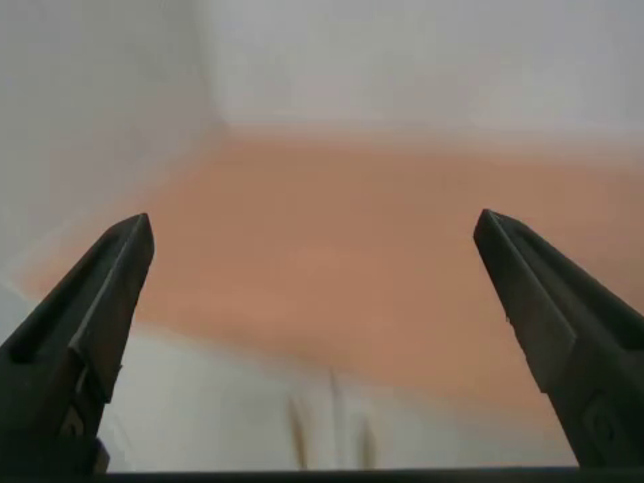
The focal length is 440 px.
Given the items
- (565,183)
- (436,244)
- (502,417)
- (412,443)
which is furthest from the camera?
(565,183)

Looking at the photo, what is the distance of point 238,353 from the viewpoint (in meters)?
0.433

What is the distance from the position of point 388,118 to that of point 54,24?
600 mm

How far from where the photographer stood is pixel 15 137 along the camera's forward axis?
0.550 metres

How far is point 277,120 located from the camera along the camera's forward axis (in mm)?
975

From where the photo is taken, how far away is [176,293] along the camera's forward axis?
504 mm

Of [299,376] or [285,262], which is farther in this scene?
[285,262]

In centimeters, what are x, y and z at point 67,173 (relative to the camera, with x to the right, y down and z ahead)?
(-39.1, -10.5, 64.1)

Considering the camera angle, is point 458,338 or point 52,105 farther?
point 52,105

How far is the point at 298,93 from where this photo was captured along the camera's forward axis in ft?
3.016

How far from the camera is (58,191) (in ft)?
2.065

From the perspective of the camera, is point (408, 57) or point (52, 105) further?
point (408, 57)

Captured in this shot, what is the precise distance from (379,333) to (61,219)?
1.686 ft

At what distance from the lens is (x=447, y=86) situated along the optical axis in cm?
82.8

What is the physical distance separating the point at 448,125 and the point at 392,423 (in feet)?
2.010

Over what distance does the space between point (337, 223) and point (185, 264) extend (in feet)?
0.705

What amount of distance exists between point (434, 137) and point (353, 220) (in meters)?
0.352

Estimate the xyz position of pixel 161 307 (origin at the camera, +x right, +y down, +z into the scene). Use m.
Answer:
(-0.184, 0.076, 0.486)

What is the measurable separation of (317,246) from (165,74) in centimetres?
50.6

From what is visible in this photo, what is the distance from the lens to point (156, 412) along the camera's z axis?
61.8cm

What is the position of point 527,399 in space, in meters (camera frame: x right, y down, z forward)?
(0.174, 0.134, 0.383)

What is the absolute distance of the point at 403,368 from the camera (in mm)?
410

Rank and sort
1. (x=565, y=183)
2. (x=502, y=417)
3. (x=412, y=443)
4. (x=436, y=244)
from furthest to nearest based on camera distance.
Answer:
1. (x=565, y=183)
2. (x=436, y=244)
3. (x=412, y=443)
4. (x=502, y=417)
